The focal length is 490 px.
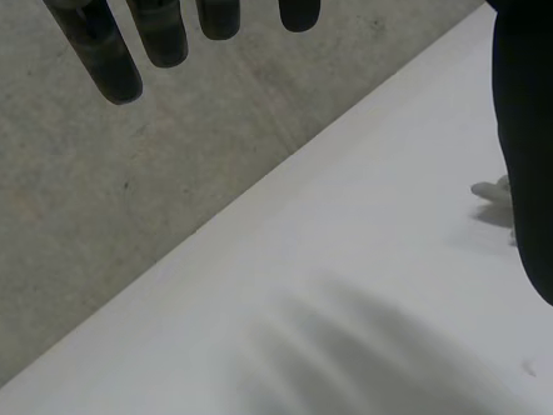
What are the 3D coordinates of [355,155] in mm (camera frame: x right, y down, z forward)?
(84, -55, 516)

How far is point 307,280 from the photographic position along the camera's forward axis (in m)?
0.346

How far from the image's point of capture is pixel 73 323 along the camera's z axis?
2.026 ft

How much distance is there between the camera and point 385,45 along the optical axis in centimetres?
73.0

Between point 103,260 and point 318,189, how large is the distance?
297mm

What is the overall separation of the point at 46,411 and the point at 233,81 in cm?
43.1

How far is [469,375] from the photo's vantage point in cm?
18.9

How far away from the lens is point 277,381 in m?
0.268

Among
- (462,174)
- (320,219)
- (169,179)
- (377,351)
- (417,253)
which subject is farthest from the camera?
(169,179)

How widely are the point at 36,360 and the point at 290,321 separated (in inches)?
16.85

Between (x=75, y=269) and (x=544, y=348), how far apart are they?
1.824 feet

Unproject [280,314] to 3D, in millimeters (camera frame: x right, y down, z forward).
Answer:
(3, 72, 330)

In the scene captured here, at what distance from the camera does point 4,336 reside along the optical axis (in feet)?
1.952

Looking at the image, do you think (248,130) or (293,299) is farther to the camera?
(248,130)

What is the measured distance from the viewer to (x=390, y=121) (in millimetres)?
545

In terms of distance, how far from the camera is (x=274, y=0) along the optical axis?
663 mm

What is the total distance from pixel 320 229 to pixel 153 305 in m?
0.208

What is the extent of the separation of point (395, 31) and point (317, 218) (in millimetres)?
431

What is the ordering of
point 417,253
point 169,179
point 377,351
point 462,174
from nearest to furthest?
point 377,351 < point 417,253 < point 462,174 < point 169,179

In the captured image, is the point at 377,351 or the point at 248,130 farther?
the point at 248,130

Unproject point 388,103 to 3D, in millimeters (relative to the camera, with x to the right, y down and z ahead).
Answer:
(143, -133, 620)

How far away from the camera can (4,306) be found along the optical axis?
0.592 m

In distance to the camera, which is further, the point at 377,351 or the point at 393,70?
the point at 393,70
